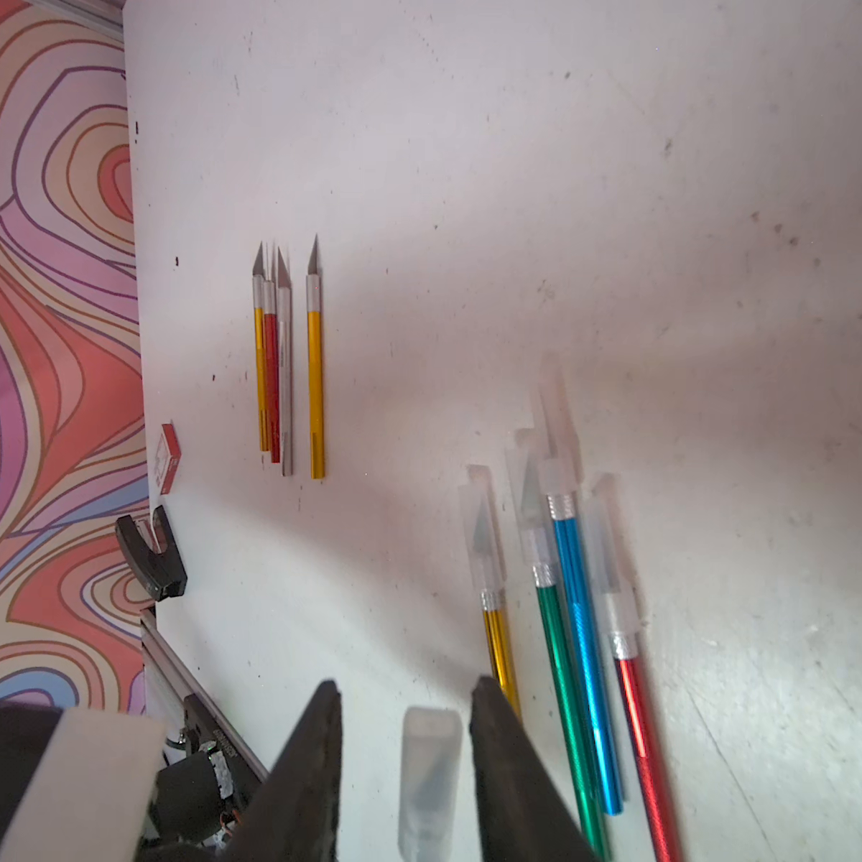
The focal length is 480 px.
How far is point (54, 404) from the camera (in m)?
0.593
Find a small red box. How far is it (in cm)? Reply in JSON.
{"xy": [167, 444], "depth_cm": 50.1}
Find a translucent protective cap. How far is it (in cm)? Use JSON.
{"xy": [473, 495], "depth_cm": 20.6}
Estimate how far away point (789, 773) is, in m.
0.131
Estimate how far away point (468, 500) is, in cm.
20.7
